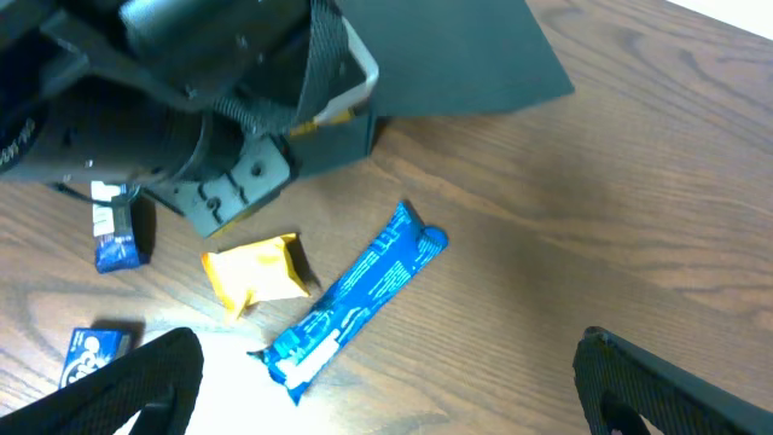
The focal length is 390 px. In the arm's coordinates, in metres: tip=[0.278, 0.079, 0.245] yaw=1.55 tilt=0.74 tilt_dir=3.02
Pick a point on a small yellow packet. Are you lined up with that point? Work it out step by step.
Small yellow packet: at (250, 271)
Going straight down, the gripper lands at: (357, 344)
Error right in the picture ≈ -0.090 m
Error up in the picture ≈ 0.057 m
Picture right, in the arm's axes = (cos(yaw), sin(yaw)) = (cos(1.55), sin(1.55)) = (0.021, 1.000)
Picture up, in the arm's axes = (-sin(yaw), cos(yaw)) = (-1.000, 0.021)
Move = error right × picture right + error up × picture up = -0.090 × (0.021, 1.000) + 0.057 × (-1.000, 0.021) = (-0.059, -0.089) m
Target = tip + move = (0.278, 0.079) + (-0.059, -0.089) = (0.219, -0.010) m
Length of the move = √((-0.059)² + (-0.089)²) = 0.107 m
Lined up (within 0.02 m)? 0.107 ≥ 0.02, so no
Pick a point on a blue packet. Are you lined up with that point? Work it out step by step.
Blue packet: at (408, 243)
Going straight down, the gripper lands at: (357, 344)
Error right in the picture ≈ 0.039 m
Error up in the picture ≈ 0.082 m
Picture right, in the arm's axes = (cos(yaw), sin(yaw)) = (cos(1.55), sin(1.55)) = (0.021, 1.000)
Picture up, in the arm's axes = (-sin(yaw), cos(yaw)) = (-1.000, 0.021)
Move = error right × picture right + error up × picture up = 0.039 × (0.021, 1.000) + 0.082 × (-1.000, 0.021) = (-0.081, 0.041) m
Target = tip + move = (0.278, 0.079) + (-0.081, 0.041) = (0.197, 0.120) m
Length of the move = √((-0.081)² + 0.041²) = 0.091 m
Lined up (within 0.02 m)? 0.091 ≥ 0.02, so no
